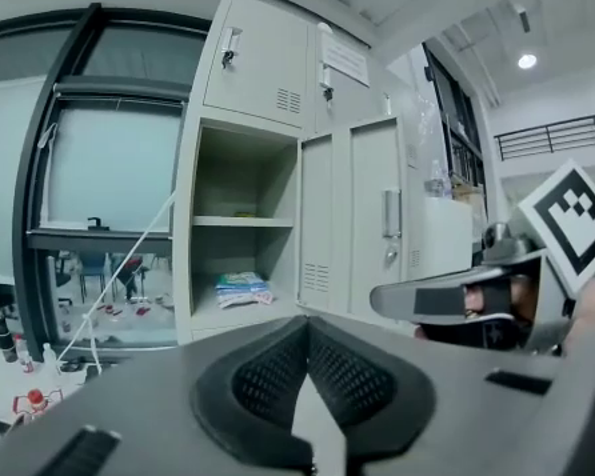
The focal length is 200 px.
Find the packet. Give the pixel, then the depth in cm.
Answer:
(243, 288), 47.7 cm

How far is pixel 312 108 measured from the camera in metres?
0.49

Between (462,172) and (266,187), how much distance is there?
3897 mm

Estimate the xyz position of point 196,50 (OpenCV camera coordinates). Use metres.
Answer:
(-0.738, -1.311, 0.993)

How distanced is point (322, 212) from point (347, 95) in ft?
1.43

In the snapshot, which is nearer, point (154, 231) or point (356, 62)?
point (356, 62)

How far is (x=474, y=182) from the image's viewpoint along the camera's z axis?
319.7 centimetres

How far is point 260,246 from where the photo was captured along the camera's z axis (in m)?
0.80

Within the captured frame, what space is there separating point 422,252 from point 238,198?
827 mm

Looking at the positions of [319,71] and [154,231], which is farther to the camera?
[154,231]

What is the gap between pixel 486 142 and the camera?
130.93 inches

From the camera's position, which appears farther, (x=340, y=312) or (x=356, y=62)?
(x=356, y=62)

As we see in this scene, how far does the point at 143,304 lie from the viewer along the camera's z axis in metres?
1.27

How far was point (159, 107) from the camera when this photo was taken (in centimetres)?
89.6

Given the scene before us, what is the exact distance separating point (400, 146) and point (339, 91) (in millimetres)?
364

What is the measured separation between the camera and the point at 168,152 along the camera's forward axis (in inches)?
37.68

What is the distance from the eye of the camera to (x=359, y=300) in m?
0.41

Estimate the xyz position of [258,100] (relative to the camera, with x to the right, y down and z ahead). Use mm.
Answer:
(-99, -333, 421)
